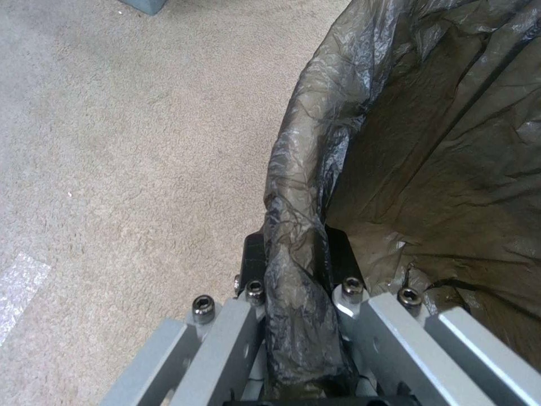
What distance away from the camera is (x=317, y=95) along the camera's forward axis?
131mm

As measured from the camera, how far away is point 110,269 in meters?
0.347

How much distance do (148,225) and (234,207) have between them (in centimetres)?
11.5

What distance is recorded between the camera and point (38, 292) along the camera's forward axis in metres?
0.335

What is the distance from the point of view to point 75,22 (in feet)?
1.583

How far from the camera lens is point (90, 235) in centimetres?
36.1

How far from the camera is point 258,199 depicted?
1.260ft

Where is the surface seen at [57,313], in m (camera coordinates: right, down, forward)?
(-0.254, 0.098, 0.328)

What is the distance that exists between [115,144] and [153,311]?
0.658 ft

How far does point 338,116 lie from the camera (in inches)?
5.30

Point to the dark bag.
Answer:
(428,141)

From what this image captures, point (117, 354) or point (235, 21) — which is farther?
point (235, 21)

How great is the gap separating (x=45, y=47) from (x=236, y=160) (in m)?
0.370

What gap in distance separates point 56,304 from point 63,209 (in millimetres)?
97

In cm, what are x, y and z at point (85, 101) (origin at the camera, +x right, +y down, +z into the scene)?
(-28.9, -12.2, 42.9)

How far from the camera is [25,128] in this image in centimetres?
41.1

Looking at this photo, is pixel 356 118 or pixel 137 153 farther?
pixel 137 153

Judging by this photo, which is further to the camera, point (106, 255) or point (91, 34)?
point (91, 34)
